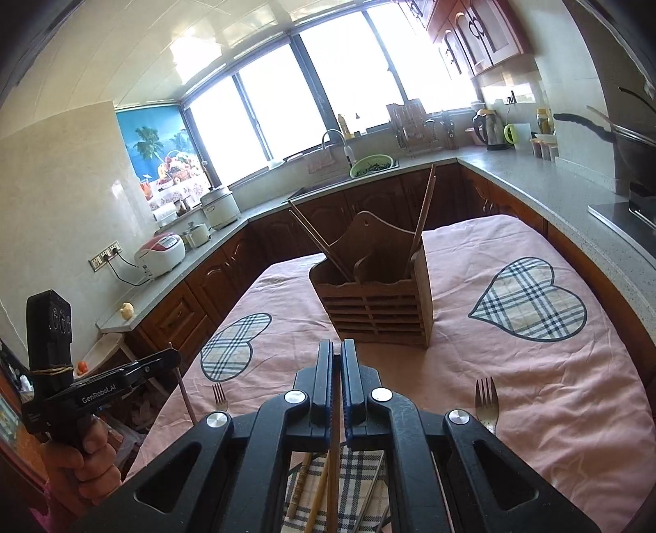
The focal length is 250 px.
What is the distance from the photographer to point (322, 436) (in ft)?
0.21

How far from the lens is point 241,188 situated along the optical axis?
2.06 meters

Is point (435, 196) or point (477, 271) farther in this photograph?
point (435, 196)

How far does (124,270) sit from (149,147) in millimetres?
1057

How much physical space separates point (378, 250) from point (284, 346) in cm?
22.4

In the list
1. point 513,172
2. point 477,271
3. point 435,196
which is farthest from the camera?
point 435,196

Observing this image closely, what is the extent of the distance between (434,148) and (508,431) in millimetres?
1702

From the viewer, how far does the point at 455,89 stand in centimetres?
135.3

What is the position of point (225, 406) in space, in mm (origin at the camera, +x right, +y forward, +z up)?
(-159, 322, -212)

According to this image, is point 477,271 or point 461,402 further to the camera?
point 477,271

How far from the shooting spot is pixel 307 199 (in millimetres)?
1445

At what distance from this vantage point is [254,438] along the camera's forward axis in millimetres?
56

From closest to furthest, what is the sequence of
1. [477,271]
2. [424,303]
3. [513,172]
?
[424,303]
[477,271]
[513,172]

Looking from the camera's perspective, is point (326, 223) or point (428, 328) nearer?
point (428, 328)

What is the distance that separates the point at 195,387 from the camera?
382 mm

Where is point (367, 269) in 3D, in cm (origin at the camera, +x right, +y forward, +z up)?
(4.7, 30.3, -0.3)

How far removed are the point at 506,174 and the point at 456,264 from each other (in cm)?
50.6

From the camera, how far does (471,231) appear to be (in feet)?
1.67

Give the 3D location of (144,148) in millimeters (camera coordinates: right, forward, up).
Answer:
(-1450, 1438, 958)

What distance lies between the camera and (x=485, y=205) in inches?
34.30

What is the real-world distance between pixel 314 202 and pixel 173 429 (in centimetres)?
132.0

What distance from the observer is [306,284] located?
57.1cm

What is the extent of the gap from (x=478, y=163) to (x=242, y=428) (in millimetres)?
1153
